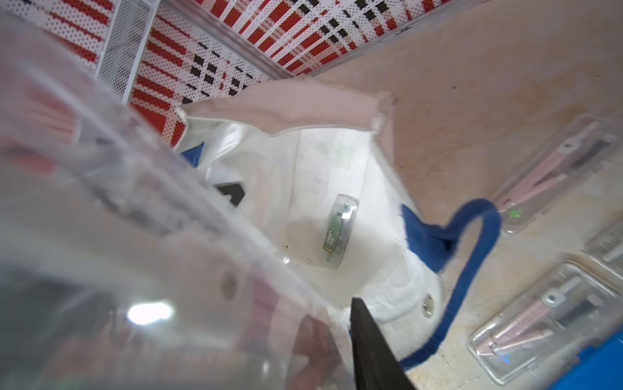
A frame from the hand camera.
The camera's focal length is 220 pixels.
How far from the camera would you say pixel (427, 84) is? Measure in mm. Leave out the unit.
389
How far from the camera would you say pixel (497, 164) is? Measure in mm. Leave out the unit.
288
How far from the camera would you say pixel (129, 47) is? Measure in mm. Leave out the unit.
460
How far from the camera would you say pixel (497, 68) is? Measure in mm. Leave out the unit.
315
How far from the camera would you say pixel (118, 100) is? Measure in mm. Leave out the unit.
461
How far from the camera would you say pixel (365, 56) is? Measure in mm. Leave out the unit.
519
